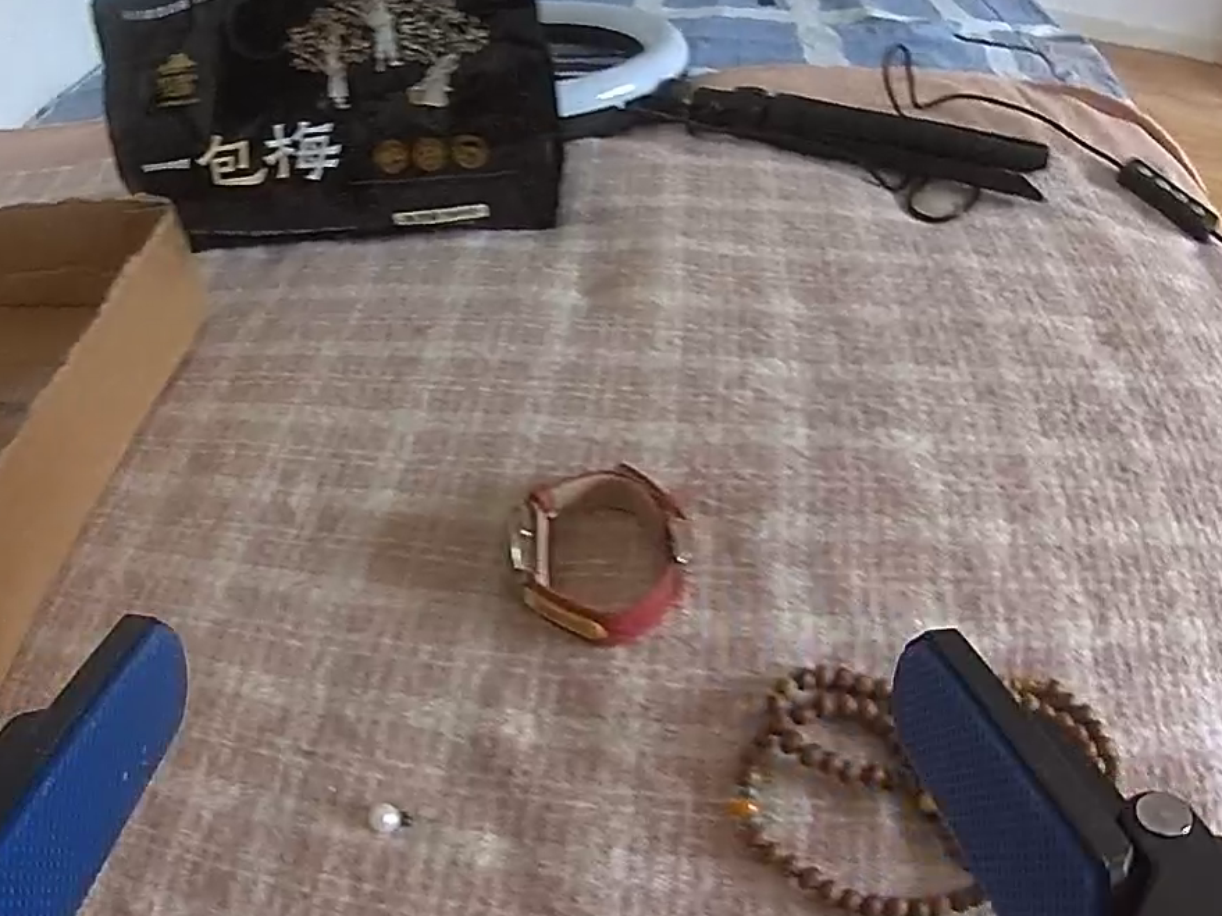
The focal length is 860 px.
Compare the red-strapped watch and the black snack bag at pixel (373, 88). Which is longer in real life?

The black snack bag.

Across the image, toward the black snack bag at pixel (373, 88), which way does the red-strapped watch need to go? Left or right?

Left.

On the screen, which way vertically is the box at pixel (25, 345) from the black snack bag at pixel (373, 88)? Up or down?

Down.

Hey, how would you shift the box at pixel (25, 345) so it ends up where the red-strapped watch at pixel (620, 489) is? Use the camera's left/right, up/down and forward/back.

Right: 11.7 inches / down: 2.1 inches / back: 4.4 inches.

